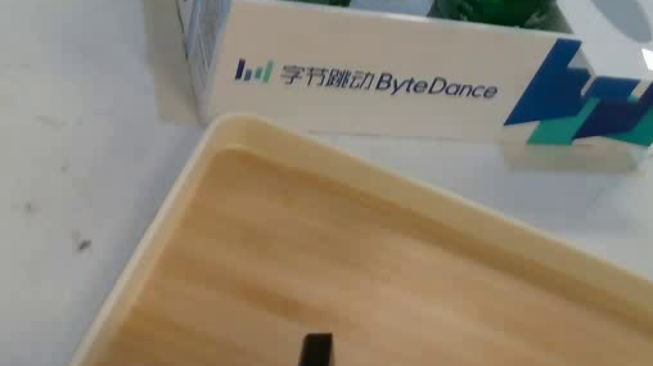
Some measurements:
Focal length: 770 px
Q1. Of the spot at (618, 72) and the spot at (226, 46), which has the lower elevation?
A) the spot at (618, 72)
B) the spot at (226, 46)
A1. B

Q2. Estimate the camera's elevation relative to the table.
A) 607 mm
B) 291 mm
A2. B

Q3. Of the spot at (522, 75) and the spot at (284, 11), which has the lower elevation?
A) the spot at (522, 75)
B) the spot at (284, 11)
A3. A

